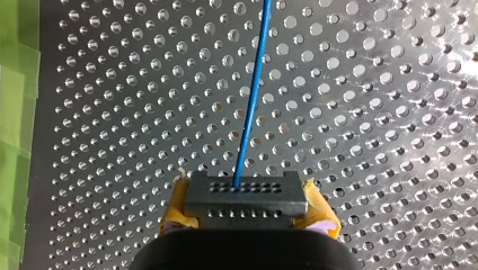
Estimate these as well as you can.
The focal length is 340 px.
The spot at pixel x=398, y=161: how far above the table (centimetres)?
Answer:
approx. 0.0 centimeters
